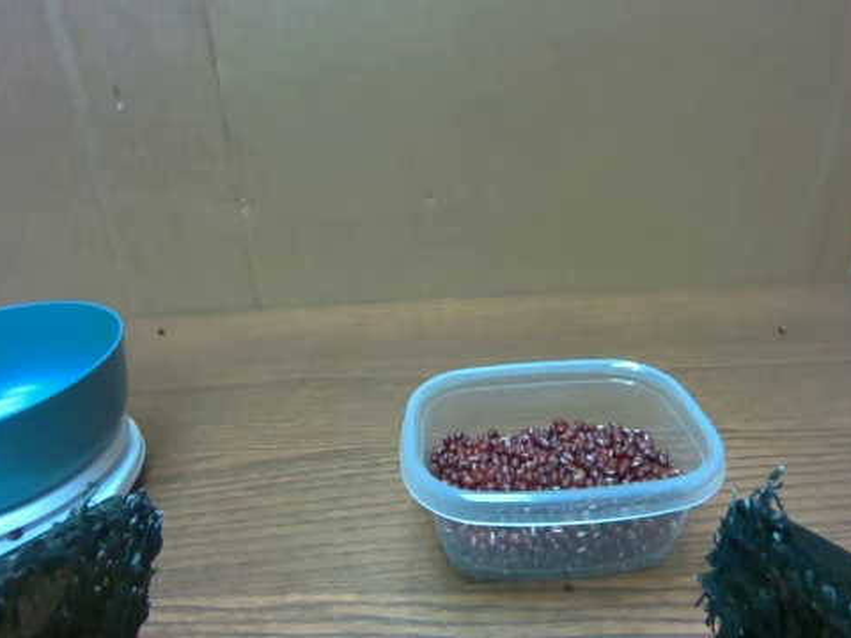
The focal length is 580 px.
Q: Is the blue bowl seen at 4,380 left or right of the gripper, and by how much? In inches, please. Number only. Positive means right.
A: -12.2
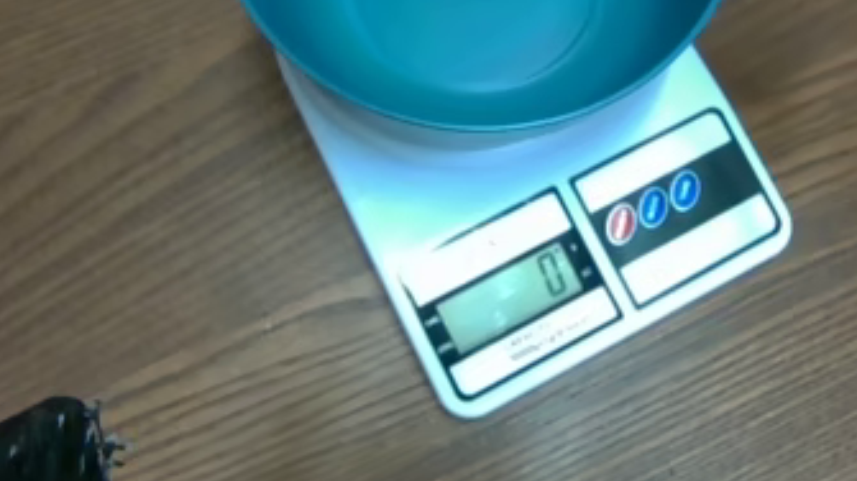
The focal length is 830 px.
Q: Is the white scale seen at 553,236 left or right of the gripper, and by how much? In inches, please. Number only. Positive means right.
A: 0.7
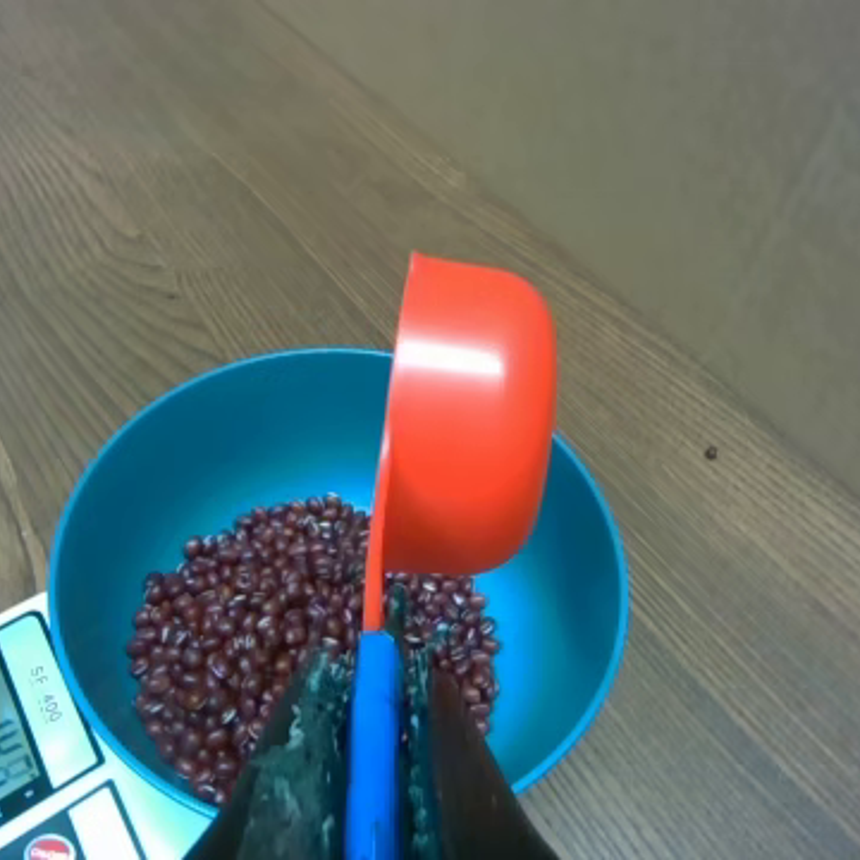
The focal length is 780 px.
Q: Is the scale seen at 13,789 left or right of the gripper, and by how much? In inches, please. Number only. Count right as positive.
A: -5.0
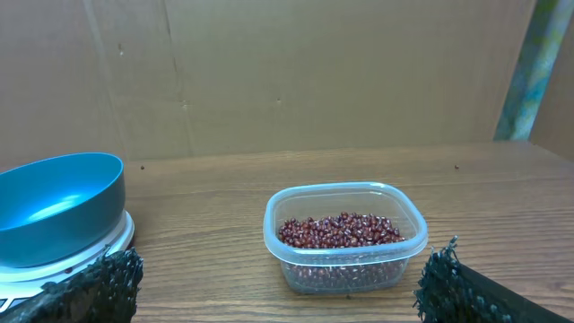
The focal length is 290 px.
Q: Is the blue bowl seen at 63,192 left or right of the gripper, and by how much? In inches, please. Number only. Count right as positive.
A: -12.1
